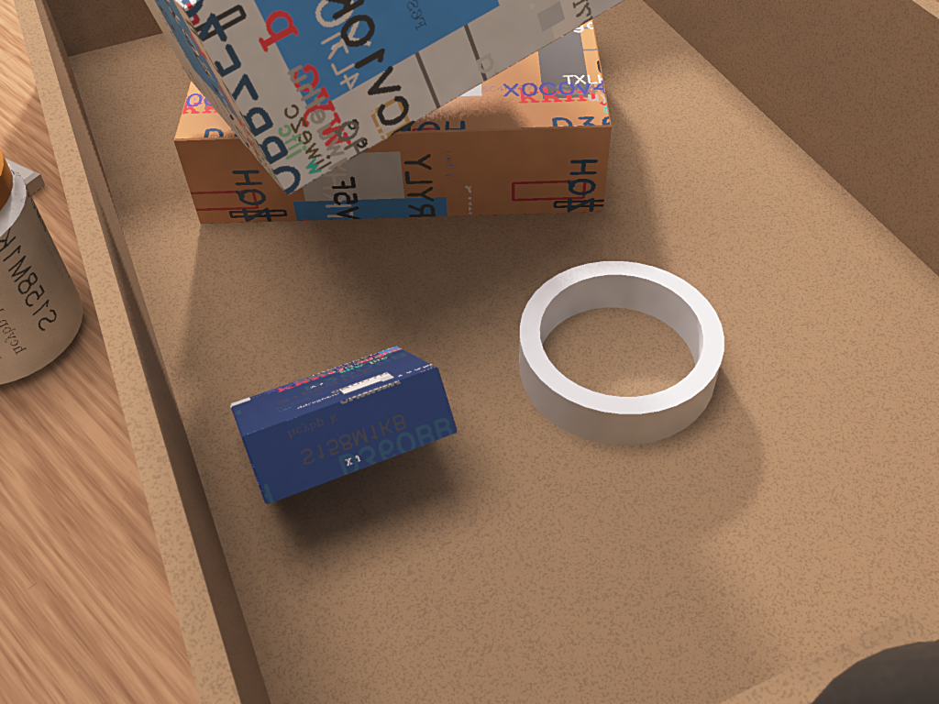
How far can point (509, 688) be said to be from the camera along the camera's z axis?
374 mm

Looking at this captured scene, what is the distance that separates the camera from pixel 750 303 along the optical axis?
0.50 m

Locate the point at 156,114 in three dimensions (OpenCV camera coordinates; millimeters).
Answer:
(-198, -150, 616)

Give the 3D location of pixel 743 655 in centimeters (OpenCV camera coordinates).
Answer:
(10.6, 11.8, 38.0)

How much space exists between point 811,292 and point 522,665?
250 mm

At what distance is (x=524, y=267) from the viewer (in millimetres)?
520

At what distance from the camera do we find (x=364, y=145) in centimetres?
38.5

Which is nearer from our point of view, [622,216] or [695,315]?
[695,315]

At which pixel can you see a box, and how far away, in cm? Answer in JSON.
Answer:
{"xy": [342, 421], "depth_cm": 38.1}

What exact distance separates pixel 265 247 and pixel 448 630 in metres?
0.24

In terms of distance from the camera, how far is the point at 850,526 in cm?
41.5

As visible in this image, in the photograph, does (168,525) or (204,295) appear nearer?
(168,525)

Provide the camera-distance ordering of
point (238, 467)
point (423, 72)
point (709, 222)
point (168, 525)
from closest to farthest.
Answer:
point (168, 525), point (423, 72), point (238, 467), point (709, 222)

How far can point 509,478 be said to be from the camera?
43.5 centimetres

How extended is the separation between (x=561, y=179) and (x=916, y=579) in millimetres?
262

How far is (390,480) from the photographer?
436 millimetres

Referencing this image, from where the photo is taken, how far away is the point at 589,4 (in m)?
0.40

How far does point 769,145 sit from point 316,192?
26.8cm
